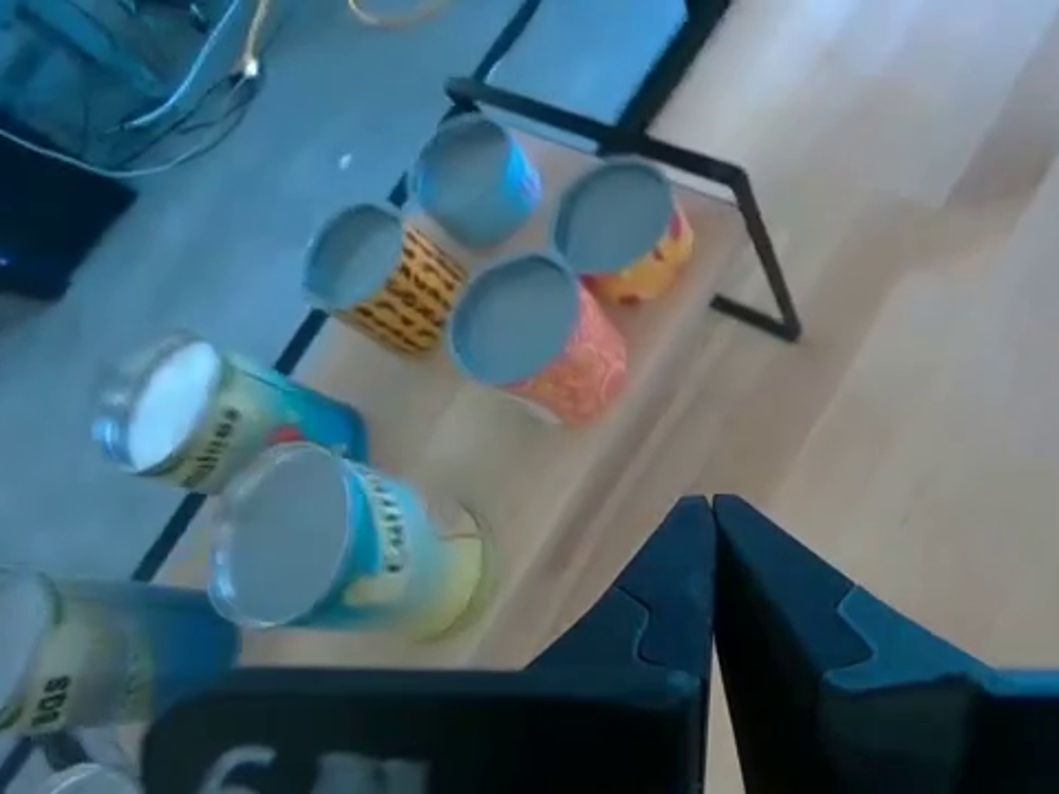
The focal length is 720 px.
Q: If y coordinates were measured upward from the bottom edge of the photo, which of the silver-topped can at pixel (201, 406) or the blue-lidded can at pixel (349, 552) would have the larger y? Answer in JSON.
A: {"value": "the silver-topped can"}
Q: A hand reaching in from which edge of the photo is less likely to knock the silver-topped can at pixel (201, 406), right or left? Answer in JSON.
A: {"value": "right"}
